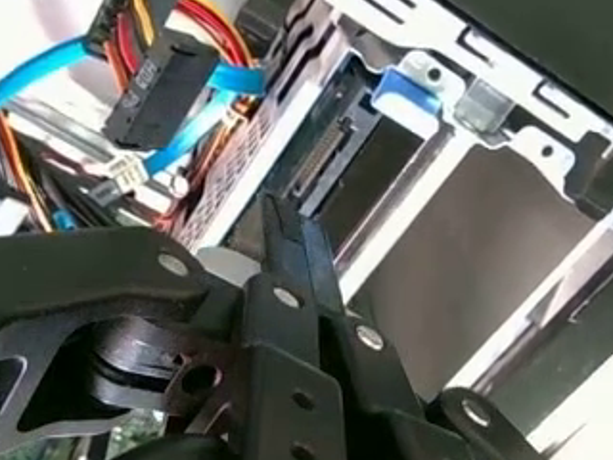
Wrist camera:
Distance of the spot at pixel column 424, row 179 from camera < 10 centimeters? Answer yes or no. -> no
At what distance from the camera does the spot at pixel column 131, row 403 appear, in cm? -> Around 10.7 centimeters.
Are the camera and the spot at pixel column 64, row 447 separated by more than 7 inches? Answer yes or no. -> yes
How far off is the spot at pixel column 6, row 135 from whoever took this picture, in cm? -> That's 27.7 centimeters.
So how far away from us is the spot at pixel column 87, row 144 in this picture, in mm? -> 350 millimeters, roughly.
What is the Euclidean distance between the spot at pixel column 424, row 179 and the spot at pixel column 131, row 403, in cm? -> Looks like 11.8 centimeters.
